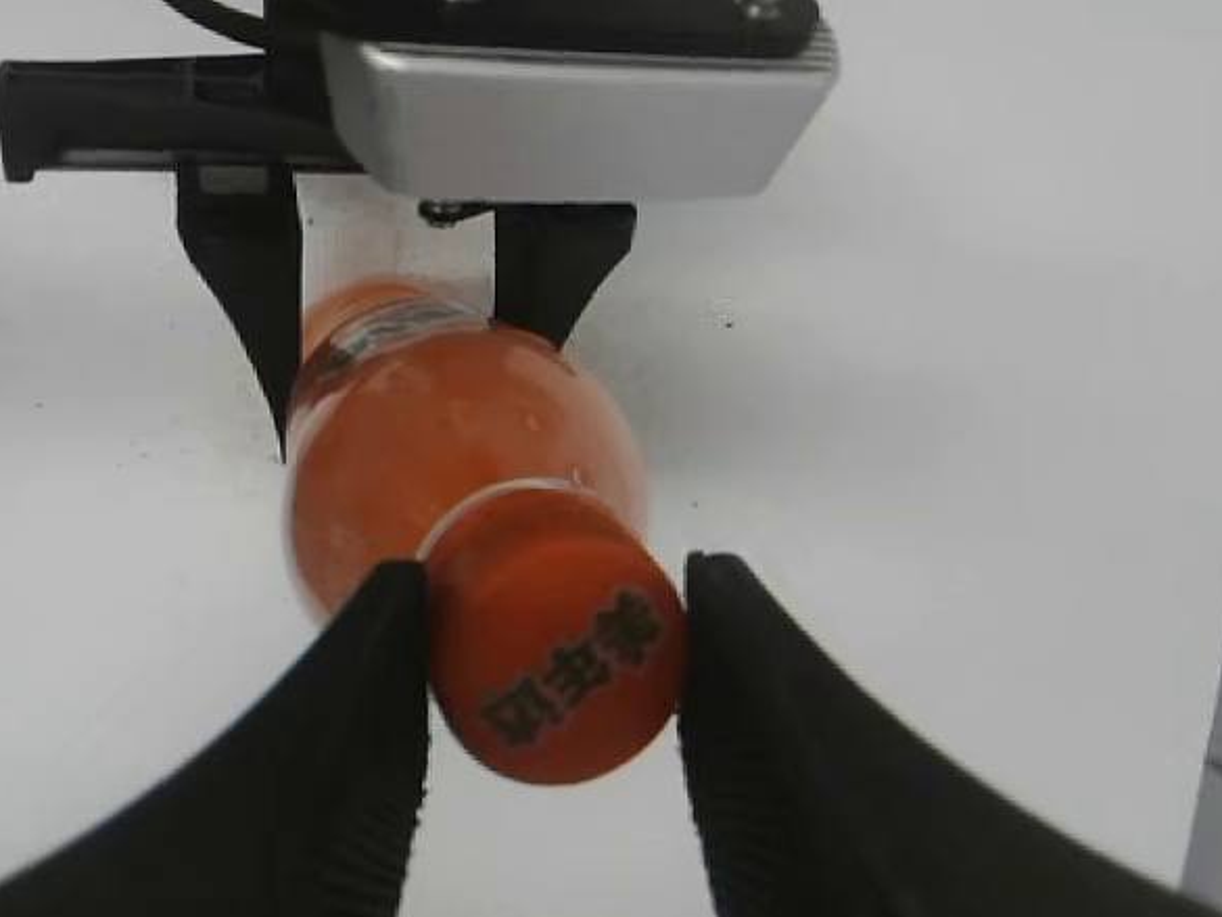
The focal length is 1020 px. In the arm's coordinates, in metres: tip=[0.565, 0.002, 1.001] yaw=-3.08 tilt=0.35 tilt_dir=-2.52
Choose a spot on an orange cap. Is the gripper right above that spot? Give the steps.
Orange cap: at (558, 659)
Where the gripper would land: (559, 640)
Offset right in the picture ≈ -0.004 m
Offset up in the picture ≈ 0.002 m
Picture right, in the arm's axes = (cos(yaw), sin(yaw)) = (cos(-3.08), sin(-3.08)) = (-0.998, -0.062)
Picture up, in the arm's axes = (-sin(yaw), cos(yaw)) = (0.062, -0.998)
Move = offset right × picture right + offset up × picture up = -0.004 × (-0.998, -0.062) + 0.002 × (0.062, -0.998) = (0.004, -0.002) m
Goal = tip + move = (0.565, 0.002) + (0.004, -0.002) = (0.569, 0.000) m
Length of the move = √(0.004² + (-0.002)²) = 0.004 m
Lined up (within 0.02 m)? 0.004 < 0.02, so yes
